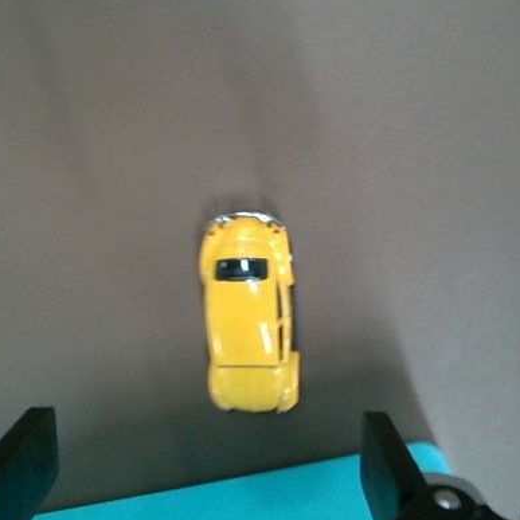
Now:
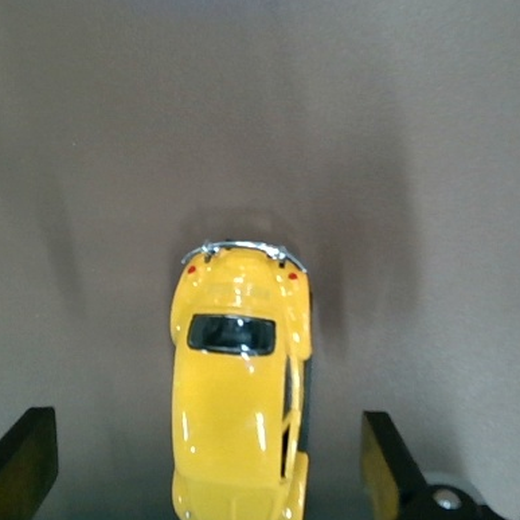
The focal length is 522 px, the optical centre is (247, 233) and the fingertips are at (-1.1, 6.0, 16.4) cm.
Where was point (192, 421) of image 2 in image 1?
[220, 325]
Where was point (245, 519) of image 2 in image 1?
[258, 396]
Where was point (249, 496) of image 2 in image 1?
[260, 378]
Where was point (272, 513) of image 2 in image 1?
[276, 388]
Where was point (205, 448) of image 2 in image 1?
[229, 343]
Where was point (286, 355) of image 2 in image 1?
[276, 280]
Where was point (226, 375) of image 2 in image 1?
[238, 294]
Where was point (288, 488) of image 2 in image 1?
[286, 371]
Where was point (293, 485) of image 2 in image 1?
[290, 370]
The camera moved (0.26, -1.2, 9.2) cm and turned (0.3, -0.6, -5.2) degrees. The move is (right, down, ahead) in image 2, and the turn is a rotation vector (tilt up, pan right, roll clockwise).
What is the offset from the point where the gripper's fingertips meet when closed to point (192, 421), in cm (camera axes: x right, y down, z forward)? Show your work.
Match in image 1: (220, 325)
Lens distortion: small
Corrected for the turn = (220, 325) rotated by (-0.3, 0.6, 5.2) degrees = (217, 325)
Parallax in y = 325 - 421 = -96 px
Pixels from centre = 325 - 233 = 92 px
Depth = (focal length · move down - pixels from centre · move ahead) / parallax = (522 · (-1.2) - 92 · 9.2) / (-96) = (-626.4 - 846.4) / (-96) = -1472.8 / (-96) = 15.3 cm
Right of the camera = (x - centre x) · depth / focal length = (192 - 247) · 15.3 / 522 = -1.6 cm
Down from the camera = (y - centre y) · depth / focal length = (421 - 233) · 15.3 / 522 = 5.5 cm
From the fingertips = (right, down, depth) - fingertips = (-1.6, 5.5, 15.3) - (-1.1, 6.0, 16.4) = (-0.5, -0.5, -1.1) cm
Between the fingers? yes
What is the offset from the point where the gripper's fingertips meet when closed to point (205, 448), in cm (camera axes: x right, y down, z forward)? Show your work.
Match in image 1: (229, 343)
Lens distortion: small
Corrected for the turn = (229, 343) rotated by (-0.3, 0.6, 5.2) degrees = (224, 344)
Parallax in y = 344 - 448 = -104 px
Pixels from centre = 344 - 233 = 111 px
Depth = (focal length · move down - pixels from centre · move ahead) / parallax = (522 · (-1.2) - 111 · 9.2) / (-104) = (-626.4 - 1021.2) / (-104) = -1647.6 / (-104) = 15.8 cm
Right of the camera = (x - centre x) · depth / focal length = (205 - 247) · 15.8 / 522 = -1.3 cm
Down from the camera = (y - centre y) · depth / focal length = (448 - 233) · 15.8 / 522 = 6.5 cm
From the fingertips = (right, down, depth) - fingertips = (-1.3, 6.5, 15.8) - (-1.1, 6.0, 16.4) = (-0.2, 0.5, -0.6) cm
Between the fingers? yes
